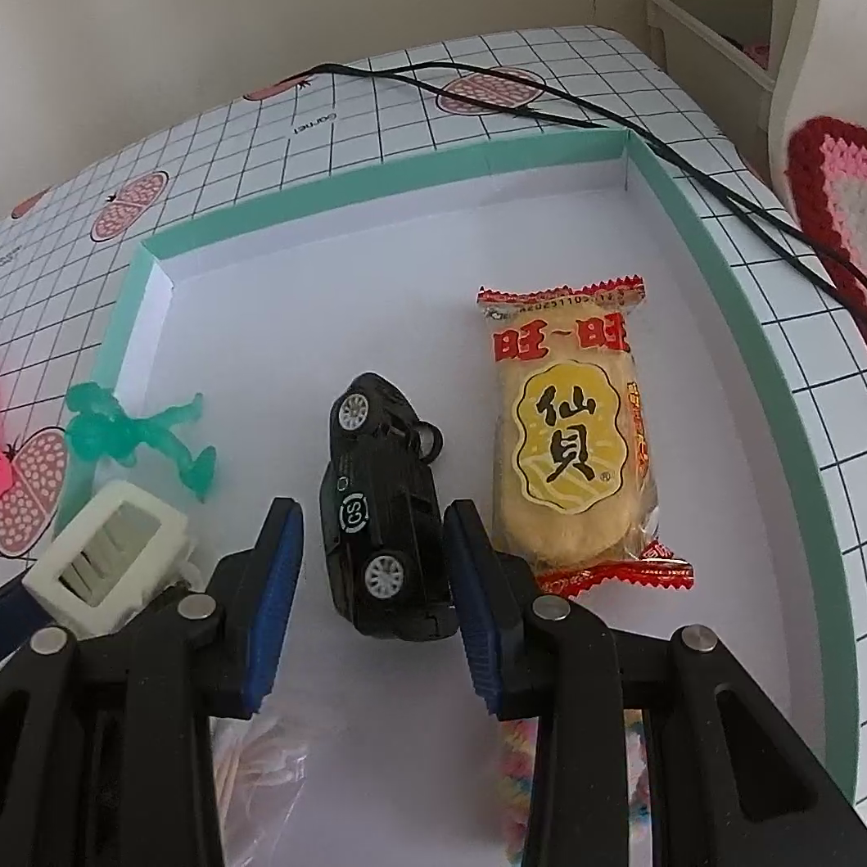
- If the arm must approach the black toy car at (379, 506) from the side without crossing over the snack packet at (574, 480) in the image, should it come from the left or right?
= left
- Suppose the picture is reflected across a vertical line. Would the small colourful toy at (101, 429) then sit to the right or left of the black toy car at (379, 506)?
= right
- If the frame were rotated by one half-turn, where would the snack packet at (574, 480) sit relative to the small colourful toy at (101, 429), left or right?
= left
